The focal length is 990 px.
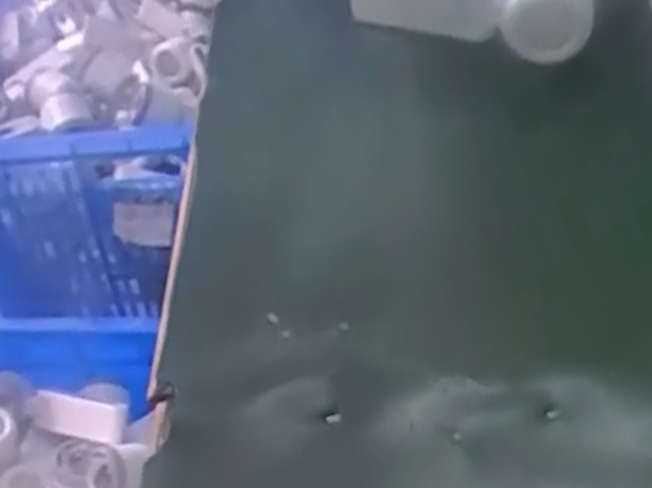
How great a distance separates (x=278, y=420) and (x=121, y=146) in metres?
0.585

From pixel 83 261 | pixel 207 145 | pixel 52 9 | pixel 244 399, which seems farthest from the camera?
pixel 83 261

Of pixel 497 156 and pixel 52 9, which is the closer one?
pixel 497 156

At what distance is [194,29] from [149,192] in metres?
0.185

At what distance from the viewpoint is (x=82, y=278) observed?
3.815 ft

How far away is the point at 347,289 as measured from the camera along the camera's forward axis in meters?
0.667

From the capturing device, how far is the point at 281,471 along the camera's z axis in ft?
1.427

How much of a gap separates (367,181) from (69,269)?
607 millimetres

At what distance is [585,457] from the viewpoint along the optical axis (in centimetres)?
41.9

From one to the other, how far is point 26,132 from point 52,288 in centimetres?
25.3

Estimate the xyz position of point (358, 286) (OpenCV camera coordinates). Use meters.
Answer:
(0.023, 0.029, 0.677)

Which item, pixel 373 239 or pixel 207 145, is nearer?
pixel 207 145

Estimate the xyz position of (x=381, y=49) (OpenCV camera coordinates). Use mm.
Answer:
(34, -119, 611)

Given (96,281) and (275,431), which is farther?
(96,281)

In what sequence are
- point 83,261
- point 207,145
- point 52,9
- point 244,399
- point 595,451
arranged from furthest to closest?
point 83,261 → point 52,9 → point 207,145 → point 244,399 → point 595,451

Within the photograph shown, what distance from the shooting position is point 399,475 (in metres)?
0.430

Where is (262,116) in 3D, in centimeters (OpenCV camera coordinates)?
(-3.6, -7.4, 58.0)

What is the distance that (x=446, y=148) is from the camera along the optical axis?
666mm

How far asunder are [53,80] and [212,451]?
2.284 feet

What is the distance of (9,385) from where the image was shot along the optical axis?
920 mm

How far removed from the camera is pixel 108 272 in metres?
1.154

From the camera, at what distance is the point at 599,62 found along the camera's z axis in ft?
2.226

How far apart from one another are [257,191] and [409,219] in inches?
5.21
